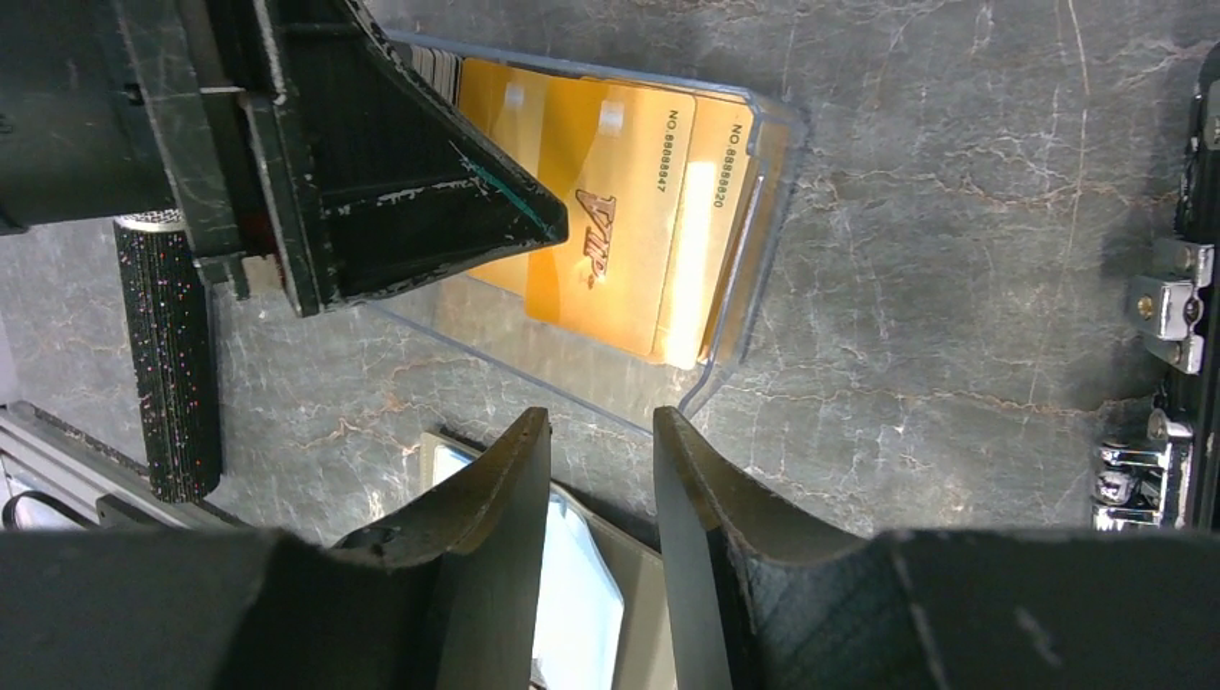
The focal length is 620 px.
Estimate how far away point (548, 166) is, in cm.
21.7
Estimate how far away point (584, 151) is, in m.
0.21
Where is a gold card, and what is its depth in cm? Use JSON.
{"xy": [501, 101], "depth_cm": 23.6}
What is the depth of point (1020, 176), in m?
0.17
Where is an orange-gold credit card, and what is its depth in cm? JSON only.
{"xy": [616, 125], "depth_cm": 20.1}
